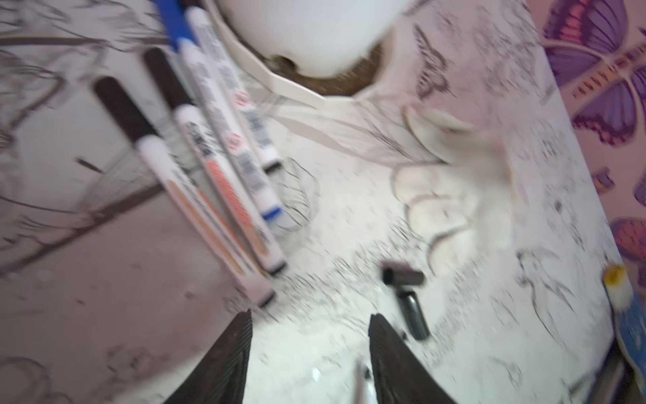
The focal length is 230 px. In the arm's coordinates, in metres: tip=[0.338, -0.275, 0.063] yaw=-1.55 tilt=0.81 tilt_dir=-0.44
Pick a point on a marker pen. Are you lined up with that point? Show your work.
Marker pen: pixel (254, 285)
Spot straight below the gripper: (273, 305)
Gap right in the image ≈ -0.014 m
Gap up in the image ≈ 0.012 m
Image right, in the arm's axes = (cos(yaw), sin(yaw)) = (cos(-1.55), sin(-1.55)) = (0.021, -1.000)
Image up, in the arm's axes = (-sin(yaw), cos(yaw)) = (1.000, 0.021)
Move = gap right · image right + gap up · image up = -0.014 · (0.021, -1.000) + 0.012 · (1.000, 0.021) = (0.012, 0.014) m
Goal = tip + move = (0.338, -0.275) + (0.012, 0.014) = (0.350, -0.261) m
Distance to move = √(0.012² + 0.014²) = 0.018 m
Lined up (within 0.02 m)? 0.018 < 0.02, so yes
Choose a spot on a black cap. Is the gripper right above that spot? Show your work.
Black cap: pixel (111, 93)
Spot straight below the gripper: (273, 305)
Gap right in the image ≈ -0.090 m
Gap up in the image ≈ 0.102 m
Image right, in the arm's axes = (cos(yaw), sin(yaw)) = (cos(-1.55), sin(-1.55)) = (0.021, -1.000)
Image up, in the arm's axes = (-sin(yaw), cos(yaw)) = (1.000, 0.021)
Move = gap right · image right + gap up · image up = -0.090 · (0.021, -1.000) + 0.102 · (1.000, 0.021) = (0.100, 0.092) m
Goal = tip + move = (0.338, -0.275) + (0.100, 0.092) = (0.438, -0.183) m
Distance to move = √(0.100² + 0.092²) = 0.136 m
Lined up (within 0.02 m)? 0.136 ≥ 0.02, so no
